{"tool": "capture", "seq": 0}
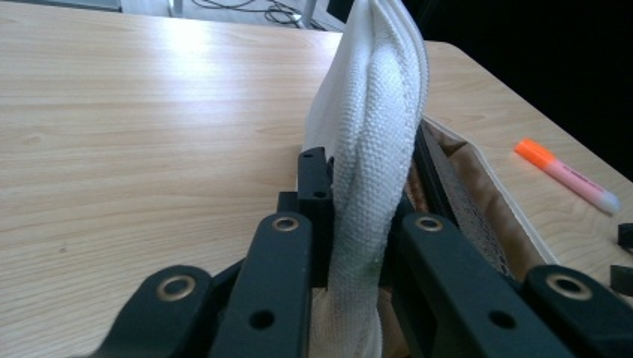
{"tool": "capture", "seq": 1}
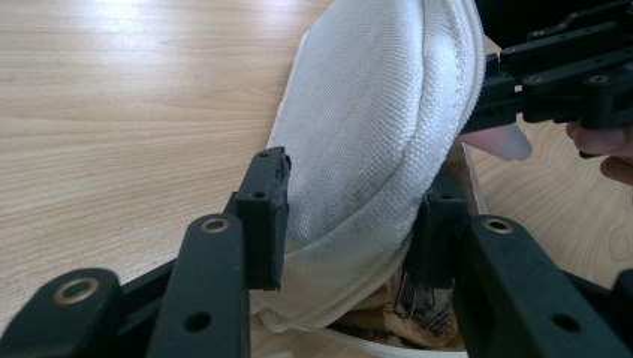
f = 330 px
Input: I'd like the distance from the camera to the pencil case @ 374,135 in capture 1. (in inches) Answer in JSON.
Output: {"answer_in": 3.5}
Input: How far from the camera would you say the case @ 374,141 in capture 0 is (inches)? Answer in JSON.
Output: {"answer_in": 3.3}
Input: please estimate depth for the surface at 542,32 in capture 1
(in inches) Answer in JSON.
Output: {"answer_in": 7.2}
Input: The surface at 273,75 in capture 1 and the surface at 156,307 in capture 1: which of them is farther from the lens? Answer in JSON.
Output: {"answer": "surface at 273,75 in capture 1"}
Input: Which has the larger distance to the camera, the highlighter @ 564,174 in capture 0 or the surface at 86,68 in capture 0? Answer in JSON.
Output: {"answer": "highlighter @ 564,174 in capture 0"}
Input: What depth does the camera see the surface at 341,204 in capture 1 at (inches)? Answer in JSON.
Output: {"answer_in": 3.6}
